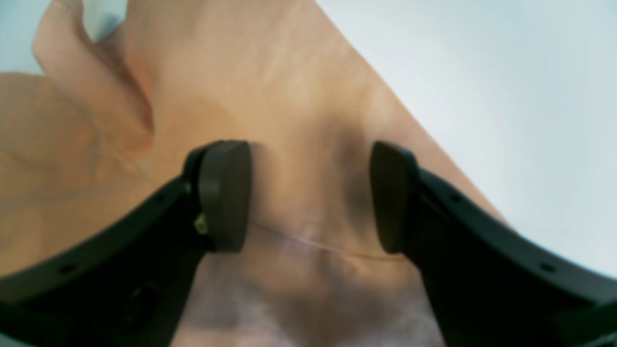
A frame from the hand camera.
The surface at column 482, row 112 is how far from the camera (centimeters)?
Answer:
11.5 centimeters
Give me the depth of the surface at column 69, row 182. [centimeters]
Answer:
13.0 centimeters
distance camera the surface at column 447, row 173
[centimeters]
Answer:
11.3 centimeters
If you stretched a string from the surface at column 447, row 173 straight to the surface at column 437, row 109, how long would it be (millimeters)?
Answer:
29 millimeters
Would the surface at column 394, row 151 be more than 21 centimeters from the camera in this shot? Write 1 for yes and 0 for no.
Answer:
0
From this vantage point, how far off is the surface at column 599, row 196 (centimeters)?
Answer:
10.3 centimeters
